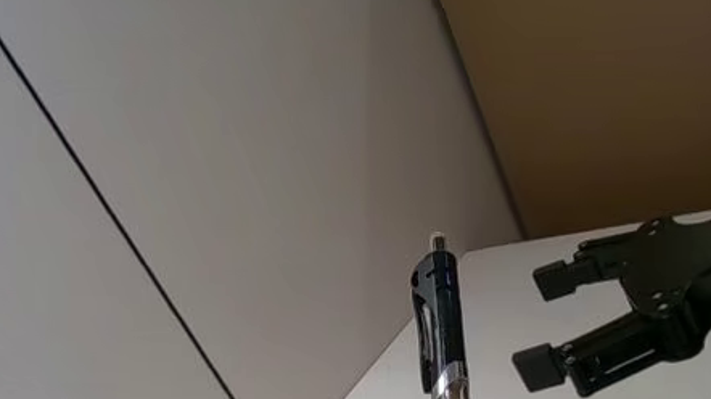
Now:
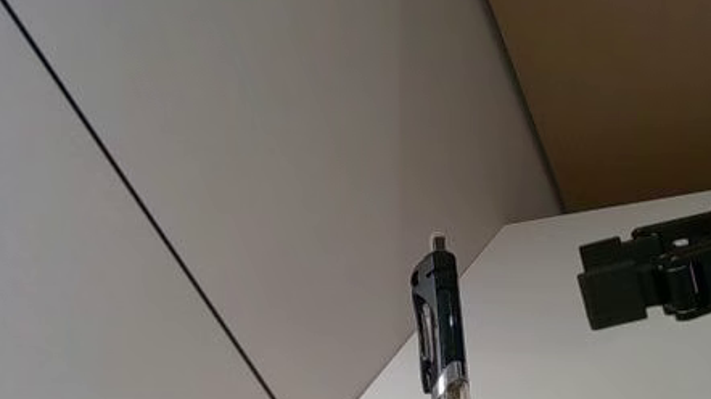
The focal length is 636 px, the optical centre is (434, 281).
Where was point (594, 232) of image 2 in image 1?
[545, 256]
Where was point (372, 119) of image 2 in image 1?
[341, 148]
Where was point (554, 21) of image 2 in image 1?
[512, 59]
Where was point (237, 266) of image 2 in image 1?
[210, 287]
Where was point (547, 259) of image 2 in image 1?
[508, 283]
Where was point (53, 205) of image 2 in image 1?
[32, 225]
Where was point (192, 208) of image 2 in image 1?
[167, 230]
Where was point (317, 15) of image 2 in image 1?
[289, 48]
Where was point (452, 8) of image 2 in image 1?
[417, 45]
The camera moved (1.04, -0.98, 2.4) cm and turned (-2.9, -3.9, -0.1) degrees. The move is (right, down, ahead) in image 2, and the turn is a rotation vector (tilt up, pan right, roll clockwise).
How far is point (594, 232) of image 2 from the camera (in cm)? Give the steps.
In image 1: (545, 256)
Lens distortion: small
Without the rotation = (545, 256) rotated by (2.9, 3.9, 0.1) degrees = (591, 223)
Parallax in y = 223 - 232 = -9 px, too small to triangulate
Estimated depth ≈ 73.8 cm
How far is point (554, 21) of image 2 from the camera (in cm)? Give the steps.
In image 1: (512, 59)
Lens distortion: small
Without the rotation = (512, 59) rotated by (2.9, 3.9, 0.1) degrees = (559, 20)
Parallax in x = 559 - 554 = 5 px, too small to triangulate
Estimated depth ≈ 76.3 cm
